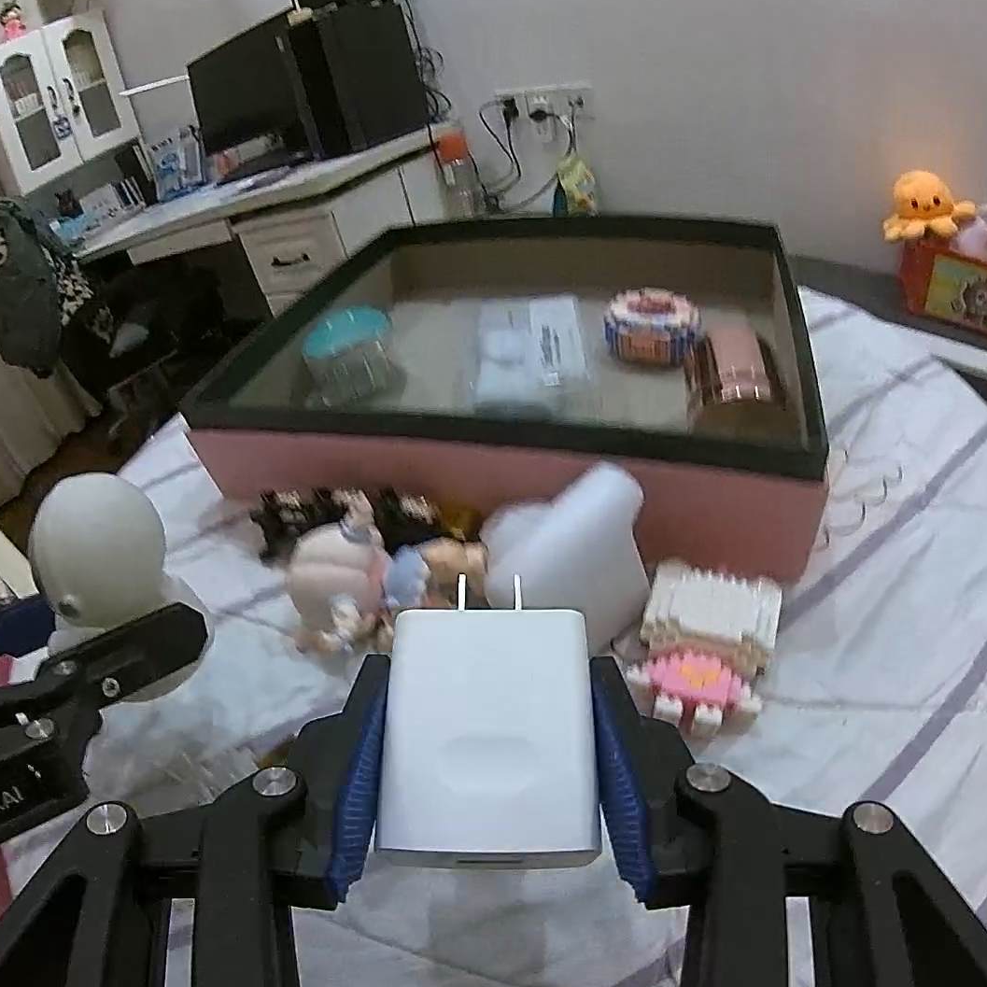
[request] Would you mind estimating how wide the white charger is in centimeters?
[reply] Maybe 3.7 cm.
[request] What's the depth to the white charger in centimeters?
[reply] Looks like 9.7 cm.
